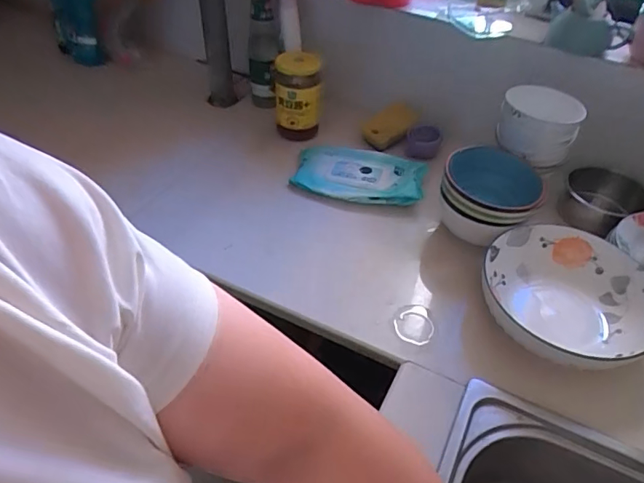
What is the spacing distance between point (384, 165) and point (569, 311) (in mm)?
401

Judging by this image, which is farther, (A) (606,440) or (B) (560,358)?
(B) (560,358)

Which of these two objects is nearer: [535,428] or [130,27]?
[535,428]

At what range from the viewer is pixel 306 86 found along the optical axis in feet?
2.949

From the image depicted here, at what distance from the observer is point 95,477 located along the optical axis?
191 mm

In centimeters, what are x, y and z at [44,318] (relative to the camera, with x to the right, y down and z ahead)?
(-9.4, 2.6, 17.1)

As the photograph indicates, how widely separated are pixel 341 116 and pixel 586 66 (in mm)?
445

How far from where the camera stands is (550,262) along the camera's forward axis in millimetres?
723

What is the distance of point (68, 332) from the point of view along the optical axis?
6.99 inches

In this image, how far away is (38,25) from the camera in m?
1.117

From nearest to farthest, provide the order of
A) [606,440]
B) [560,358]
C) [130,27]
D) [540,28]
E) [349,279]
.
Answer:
[606,440]
[560,358]
[349,279]
[540,28]
[130,27]

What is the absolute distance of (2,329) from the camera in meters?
0.162

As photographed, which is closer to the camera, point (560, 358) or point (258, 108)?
point (560, 358)

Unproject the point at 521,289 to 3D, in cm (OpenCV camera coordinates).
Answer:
(29.6, 7.2, 70.4)

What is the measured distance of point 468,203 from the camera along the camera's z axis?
0.693 metres

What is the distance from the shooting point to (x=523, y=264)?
716mm

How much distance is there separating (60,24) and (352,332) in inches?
36.69

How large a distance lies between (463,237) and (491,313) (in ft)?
0.433

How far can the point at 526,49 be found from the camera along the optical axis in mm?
812

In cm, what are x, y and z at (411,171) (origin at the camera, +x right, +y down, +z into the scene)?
(16.7, -13.0, 89.4)

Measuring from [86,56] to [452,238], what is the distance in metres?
0.909

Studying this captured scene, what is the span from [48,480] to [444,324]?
0.557m

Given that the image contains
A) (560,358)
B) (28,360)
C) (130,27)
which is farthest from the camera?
(130,27)
